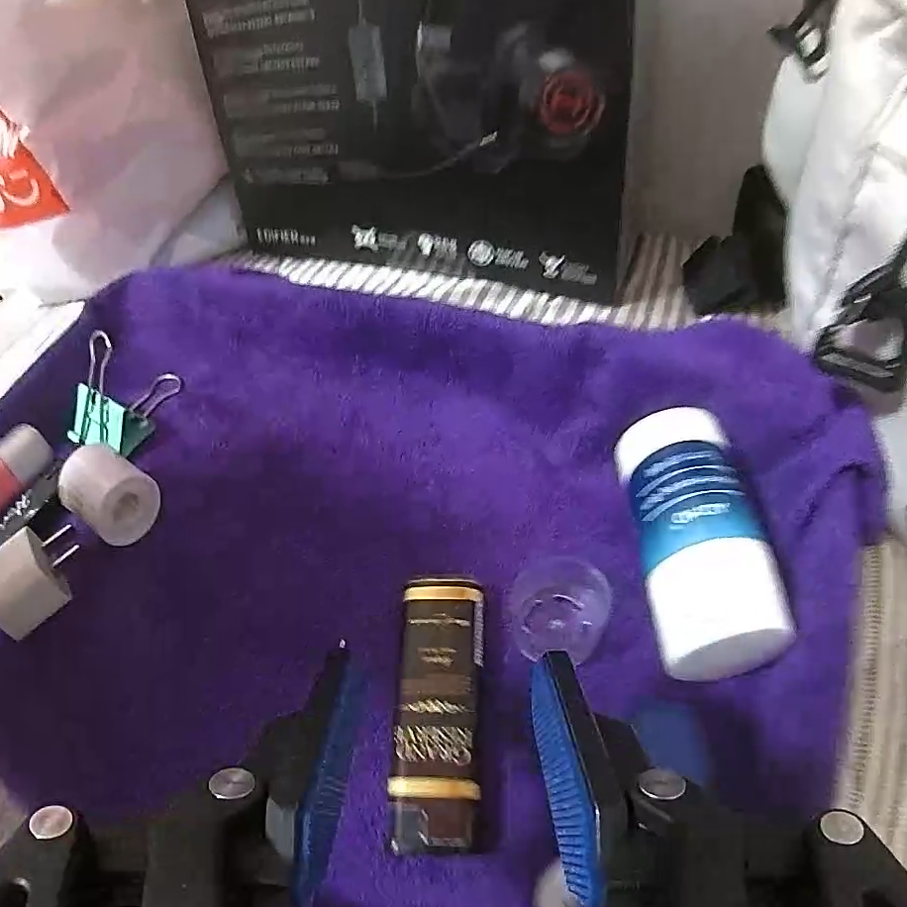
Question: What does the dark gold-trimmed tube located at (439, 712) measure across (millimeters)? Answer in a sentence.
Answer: From the image, the width of the dark gold-trimmed tube located at (439, 712) is estimated at 22 millimeters.

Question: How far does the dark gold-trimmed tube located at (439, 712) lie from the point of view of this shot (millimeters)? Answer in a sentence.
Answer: Looking through the camera, the dark gold-trimmed tube located at (439, 712) is about 152 millimeters away.

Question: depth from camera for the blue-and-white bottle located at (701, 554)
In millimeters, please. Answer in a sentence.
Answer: Relative to the camera, the blue-and-white bottle located at (701, 554) sits at a depth of 146 millimeters.

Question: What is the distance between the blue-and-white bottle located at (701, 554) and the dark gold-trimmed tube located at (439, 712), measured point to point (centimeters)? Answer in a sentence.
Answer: The distance from the blue-and-white bottle located at (701, 554) to the dark gold-trimmed tube located at (439, 712) is 7.9 centimeters.

